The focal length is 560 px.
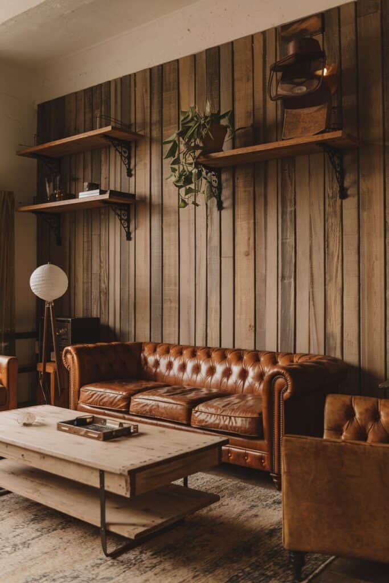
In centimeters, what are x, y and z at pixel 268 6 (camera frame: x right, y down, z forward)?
(57, -218, 429)

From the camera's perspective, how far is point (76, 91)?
5.72 m

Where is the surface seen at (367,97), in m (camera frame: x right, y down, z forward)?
(1.18, -1.32, 3.81)

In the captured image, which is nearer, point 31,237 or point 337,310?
point 337,310

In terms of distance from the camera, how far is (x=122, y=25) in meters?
5.12

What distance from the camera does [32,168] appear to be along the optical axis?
606 centimetres

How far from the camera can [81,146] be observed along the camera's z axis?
215 inches

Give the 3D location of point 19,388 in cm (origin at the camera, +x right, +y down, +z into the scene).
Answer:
(-180, 99, 575)

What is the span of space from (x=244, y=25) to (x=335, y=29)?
0.81 metres

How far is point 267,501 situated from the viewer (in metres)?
3.09

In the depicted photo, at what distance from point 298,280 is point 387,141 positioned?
113 centimetres

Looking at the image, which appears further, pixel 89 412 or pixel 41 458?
pixel 89 412

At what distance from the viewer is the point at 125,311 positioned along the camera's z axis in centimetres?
526

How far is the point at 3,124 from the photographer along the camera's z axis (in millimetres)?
5766

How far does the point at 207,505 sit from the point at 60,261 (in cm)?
373

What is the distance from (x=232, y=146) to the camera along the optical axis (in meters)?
4.49

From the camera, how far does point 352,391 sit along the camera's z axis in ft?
12.5

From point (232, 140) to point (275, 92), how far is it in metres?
0.49

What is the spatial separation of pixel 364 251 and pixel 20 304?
366 cm

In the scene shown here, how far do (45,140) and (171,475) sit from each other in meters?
4.52

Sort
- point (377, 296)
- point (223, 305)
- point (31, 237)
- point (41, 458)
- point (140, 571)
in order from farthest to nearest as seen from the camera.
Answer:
1. point (31, 237)
2. point (223, 305)
3. point (377, 296)
4. point (41, 458)
5. point (140, 571)

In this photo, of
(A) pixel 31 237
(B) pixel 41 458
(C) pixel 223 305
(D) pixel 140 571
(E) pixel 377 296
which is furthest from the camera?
(A) pixel 31 237
